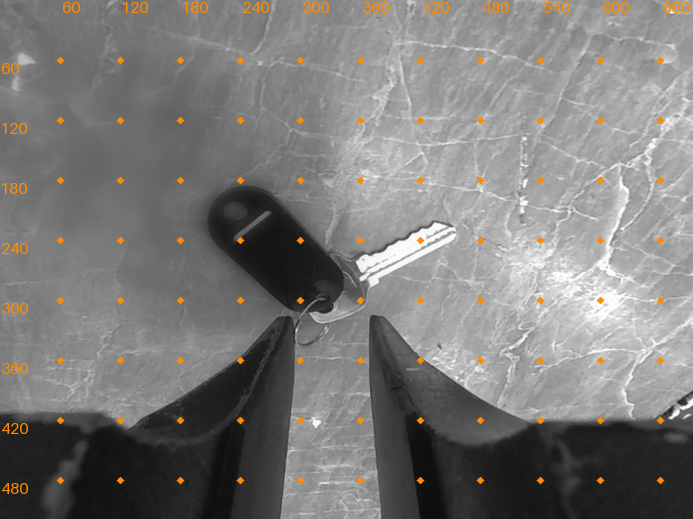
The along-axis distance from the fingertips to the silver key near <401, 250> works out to 1.7 centimeters.
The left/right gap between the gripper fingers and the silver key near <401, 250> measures 2.2 centimeters right.
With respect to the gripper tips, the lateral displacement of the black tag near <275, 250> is 1.5 centimeters left.
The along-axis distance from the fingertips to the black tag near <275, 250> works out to 1.0 centimeters.
